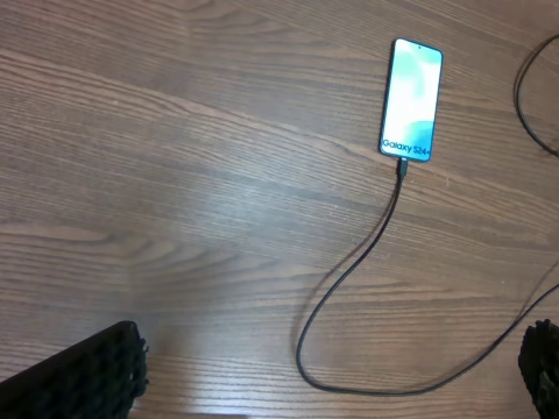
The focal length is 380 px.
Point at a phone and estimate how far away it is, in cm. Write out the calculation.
Location: (416, 62)
Opposite edges: (404, 158), (418, 43)
Size in pixels = sqrt((418 - 404)**2 + (158 - 43)**2) = 116 px
Physical size ~ 15.5 cm
Distance = focal length * physical size / size in pixels = 380 * 15.5 / 116 = 50.8 cm
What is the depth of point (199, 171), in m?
0.42
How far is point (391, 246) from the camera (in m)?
0.50
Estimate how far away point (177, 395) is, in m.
0.42
